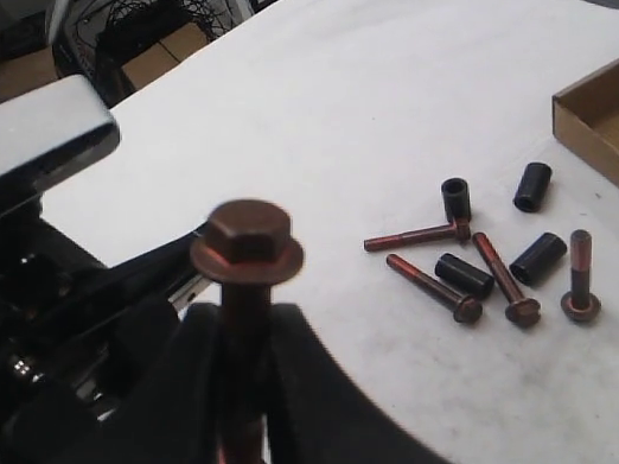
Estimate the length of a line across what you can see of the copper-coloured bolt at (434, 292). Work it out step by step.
Physical size ≈ 6.8 cm
Edge pixels: (392, 269), (479, 317)
Size in the image = sqrt((479 - 392)^2 + (317 - 269)^2) = 99 px
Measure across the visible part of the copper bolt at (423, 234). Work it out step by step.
Physical size ≈ 7.3 cm
Edge pixels: (365, 241), (468, 229)
Size in the image = sqrt((468 - 365)^2 + (241 - 229)^2) = 104 px
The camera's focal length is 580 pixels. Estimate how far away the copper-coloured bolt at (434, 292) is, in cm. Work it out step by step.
Distance = focal length * physical size / size in the image = 580 * 6.8 / 99 = 39.8 cm
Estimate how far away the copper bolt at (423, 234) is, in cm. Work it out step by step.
Distance = focal length * physical size / size in the image = 580 * 7.3 / 104 = 40.7 cm
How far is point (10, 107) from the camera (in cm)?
17.2
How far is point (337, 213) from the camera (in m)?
0.47
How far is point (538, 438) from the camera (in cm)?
31.5
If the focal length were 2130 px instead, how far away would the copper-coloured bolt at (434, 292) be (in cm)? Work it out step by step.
Distance = focal length * physical size / size in the image = 2130 * 6.8 / 99 = 146.3 cm
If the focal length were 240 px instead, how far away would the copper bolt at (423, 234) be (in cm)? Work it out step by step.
Distance = focal length * physical size / size in the image = 240 * 7.3 / 104 = 16.8 cm
